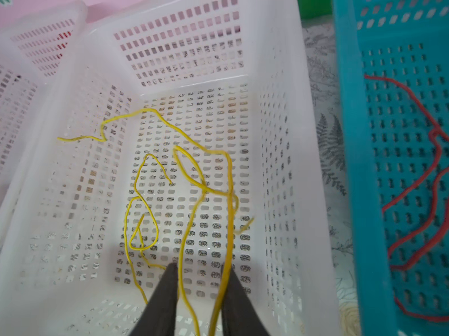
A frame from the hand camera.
to line up with the blue basket at (409, 40), should the gripper go left or right?
Answer:
Right
Should the gripper move to the right or to the left in order to line up with the white perforated plastic basket at (208, 63)?
Answer:
Right
would the gripper's fingertips end up short of the white perforated plastic basket at (208, 63) after going 49 cm forward? (yes/no)
Answer:
No
